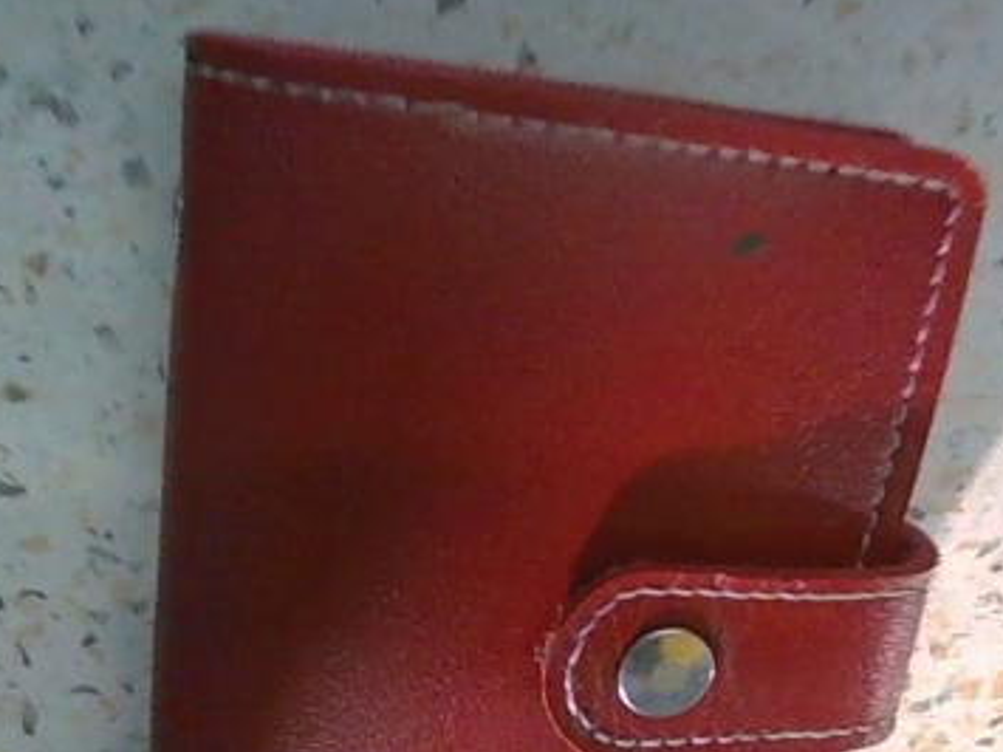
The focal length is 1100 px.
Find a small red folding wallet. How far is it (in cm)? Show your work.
Position in the image: (558, 371)
Opposite edges: (166, 524), (913, 624)
Apparent size = √((913 - 166)² + (624 - 524)²) = 754 px
Real size ≈ 7.5 cm
Distance from the camera = focal length · real size / apparent size = 1100 · 7.5 / 754 = 10.9 cm
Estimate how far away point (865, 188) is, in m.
0.101
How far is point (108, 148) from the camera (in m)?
0.108
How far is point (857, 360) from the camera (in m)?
0.105
